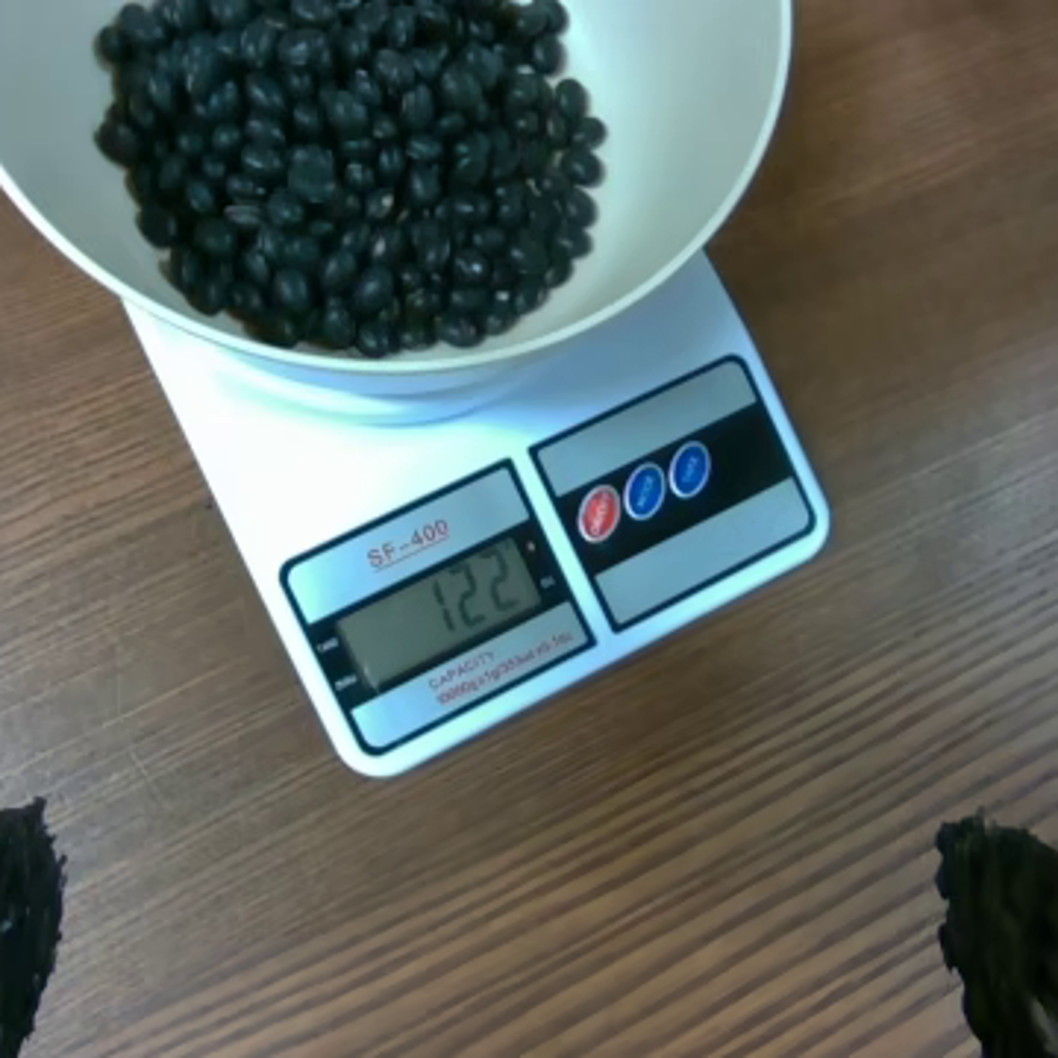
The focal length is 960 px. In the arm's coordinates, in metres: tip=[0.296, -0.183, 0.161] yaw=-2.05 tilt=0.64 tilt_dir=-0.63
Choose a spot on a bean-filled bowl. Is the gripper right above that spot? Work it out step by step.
Bean-filled bowl: at (380, 186)
Going straight down, the gripper lands at: (448, 760)
Offset right in the picture ≈ -0.022 m
Offset up in the picture ≈ 0.142 m
Picture right, in the arm's axes = (cos(yaw), sin(yaw)) = (cos(-2.05), sin(-2.05)) = (-0.461, -0.887)
Picture up, in the arm's axes = (-sin(yaw), cos(yaw)) = (0.887, -0.461)
Move = offset right × picture right + offset up × picture up = -0.022 × (-0.461, -0.887) + 0.142 × (0.887, -0.461) = (0.136, -0.046) m
New position = tip + move = (0.296, -0.183) + (0.136, -0.046) = (0.432, -0.229) m
Length of the move = √(0.136² + (-0.046)²) = 0.144 m
Lined up (within 0.02 m)? 0.144 ≥ 0.02, so no
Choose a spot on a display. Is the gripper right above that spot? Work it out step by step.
Display: at (477, 592)
Going straight down, the gripper lands at: (448, 760)
Offset right in the picture ≈ 0.006 m
Offset up in the picture ≈ 0.045 m
Picture right, in the arm's axes = (cos(yaw), sin(yaw)) = (cos(-2.05), sin(-2.05)) = (-0.461, -0.887)
Picture up, in the arm's axes = (-sin(yaw), cos(yaw)) = (0.887, -0.461)
Move = offset right × picture right + offset up × picture up = 0.006 × (-0.461, -0.887) + 0.045 × (0.887, -0.461) = (0.037, -0.026) m
New position = tip + move = (0.296, -0.183) + (0.037, -0.026) = (0.333, -0.209) m
Length of the move = √(0.037² + (-0.026)²) = 0.045 m
Lined up (within 0.02 m)? 0.045 ≥ 0.02, so no
